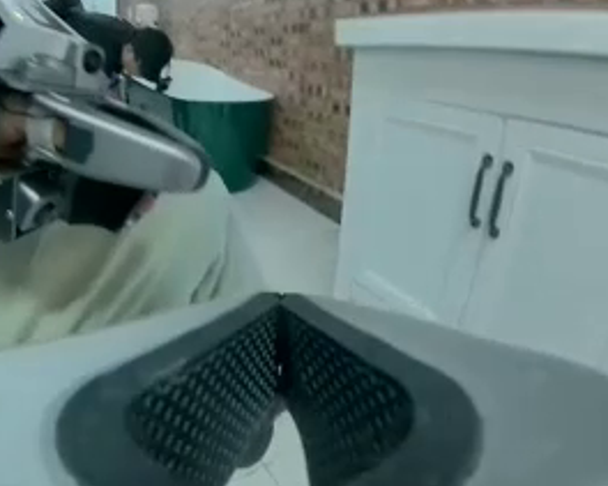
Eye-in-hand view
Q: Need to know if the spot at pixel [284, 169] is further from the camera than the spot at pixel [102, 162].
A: Yes
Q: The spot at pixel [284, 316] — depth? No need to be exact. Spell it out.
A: Twelve centimetres
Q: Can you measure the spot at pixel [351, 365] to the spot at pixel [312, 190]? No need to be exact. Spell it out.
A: One hundred sixty-four centimetres
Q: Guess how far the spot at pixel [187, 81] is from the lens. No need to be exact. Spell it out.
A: One hundred eighty-one centimetres
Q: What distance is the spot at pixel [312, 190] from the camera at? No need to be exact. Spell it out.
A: One hundred seventy centimetres
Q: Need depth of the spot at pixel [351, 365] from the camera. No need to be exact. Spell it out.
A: Nine centimetres
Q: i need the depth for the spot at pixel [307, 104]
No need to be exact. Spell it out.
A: One hundred fifty-seven centimetres
